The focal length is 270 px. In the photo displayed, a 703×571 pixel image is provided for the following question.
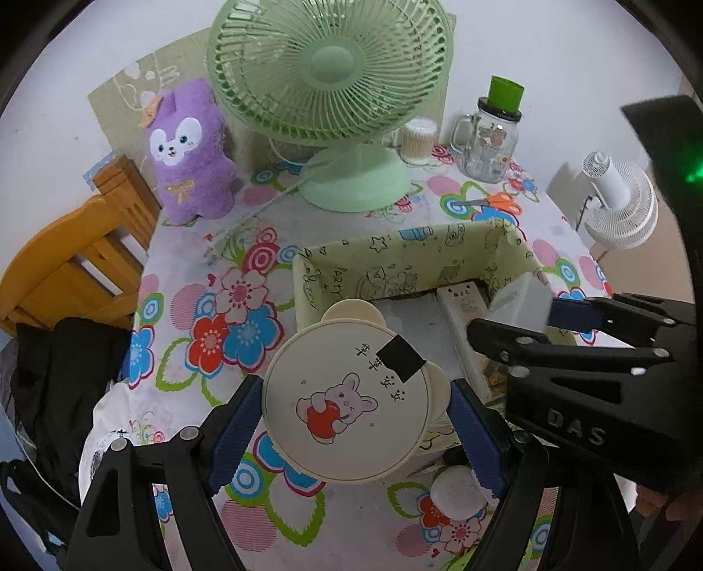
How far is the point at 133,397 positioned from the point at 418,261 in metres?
0.358

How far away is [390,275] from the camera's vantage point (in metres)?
0.231

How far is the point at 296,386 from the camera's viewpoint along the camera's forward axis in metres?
0.110

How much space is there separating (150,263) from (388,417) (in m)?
0.417

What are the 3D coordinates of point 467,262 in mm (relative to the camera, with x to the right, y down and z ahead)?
(108, -42, 238)

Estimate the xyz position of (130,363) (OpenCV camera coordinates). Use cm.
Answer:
(-29.0, 7.3, 25.4)

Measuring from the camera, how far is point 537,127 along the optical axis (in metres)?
0.427

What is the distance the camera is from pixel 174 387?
243 millimetres

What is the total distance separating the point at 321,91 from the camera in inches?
6.66

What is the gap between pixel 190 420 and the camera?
22.7 centimetres

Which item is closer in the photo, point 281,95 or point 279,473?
point 281,95

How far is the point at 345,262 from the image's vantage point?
8.22 inches

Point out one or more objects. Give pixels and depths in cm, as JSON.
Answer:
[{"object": "round cream case", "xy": [347, 400], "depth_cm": 10.8}, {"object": "yellow fabric bin", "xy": [396, 272], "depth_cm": 23.0}]

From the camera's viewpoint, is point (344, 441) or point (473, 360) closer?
point (344, 441)

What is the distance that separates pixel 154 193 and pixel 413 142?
0.476 meters

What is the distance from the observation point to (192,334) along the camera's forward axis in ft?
0.896

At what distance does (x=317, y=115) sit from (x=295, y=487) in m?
0.335

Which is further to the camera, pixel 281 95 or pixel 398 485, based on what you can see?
pixel 398 485
